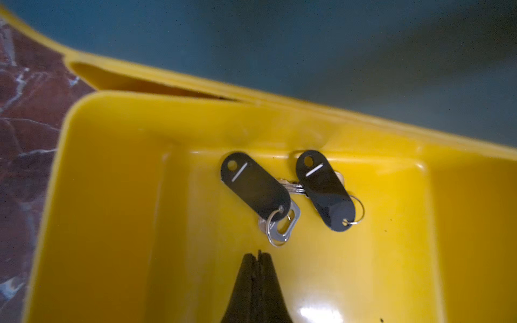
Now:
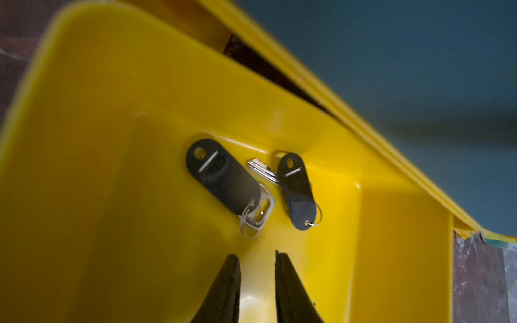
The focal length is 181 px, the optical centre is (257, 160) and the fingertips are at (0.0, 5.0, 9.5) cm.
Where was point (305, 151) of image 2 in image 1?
[324, 145]
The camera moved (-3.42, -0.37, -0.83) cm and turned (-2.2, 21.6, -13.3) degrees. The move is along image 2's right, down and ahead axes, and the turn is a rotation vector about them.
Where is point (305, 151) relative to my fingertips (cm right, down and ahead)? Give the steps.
Same point in image 1: (324, 145)
Lens distortion: small
Corrected for the turn = (324, 145) rotated by (2.2, -21.6, 13.3) degrees = (256, 146)
Shift in x = 256 − 305 = -49 px
Pixels from centre = 256 − 257 = -1 px
Depth = (focal length × move right − pixels from centre × move ahead) / shift = (181 × (-3.42) − (-1) × (-0.83)) / (-49) = (-619.02 − 0.83) / (-49) = -619.85 / (-49) = 12.7 cm
Right of the camera = (x − centre x) × depth / focal length = (305 − 257) × 12.7 / 181 = 3.4 cm
Down from the camera = (y − centre y) × depth / focal length = (151 − 160) × 12.7 / 181 = -0.6 cm
From the fingertips = (right, down, depth) − fingertips = (3.4, -0.6, 12.7) − (0.0, 5.0, 9.5) = (3.4, -5.6, 3.2) cm
Between the fingers? no
